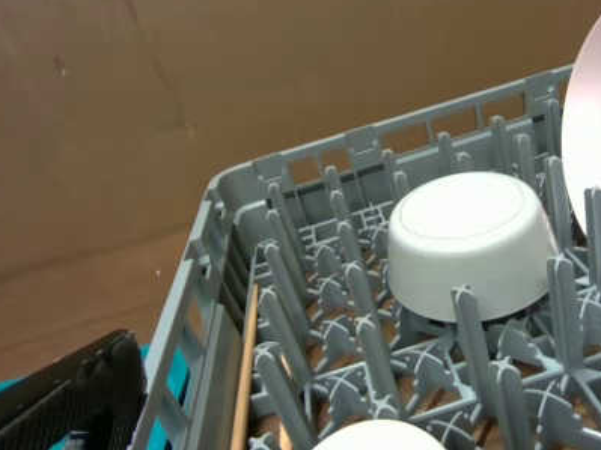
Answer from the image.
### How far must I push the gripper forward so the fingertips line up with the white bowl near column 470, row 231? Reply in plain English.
Roughly 175 millimeters.

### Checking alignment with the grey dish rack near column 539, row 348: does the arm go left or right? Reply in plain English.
The answer is right.

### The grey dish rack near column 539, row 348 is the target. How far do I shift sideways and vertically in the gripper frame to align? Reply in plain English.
It's 102 millimeters right and 150 millimeters down.

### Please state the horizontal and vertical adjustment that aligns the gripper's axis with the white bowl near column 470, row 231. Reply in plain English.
Shift 55 millimeters right and 75 millimeters down.

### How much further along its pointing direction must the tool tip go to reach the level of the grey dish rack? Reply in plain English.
The grey dish rack is 160 millimeters ahead.

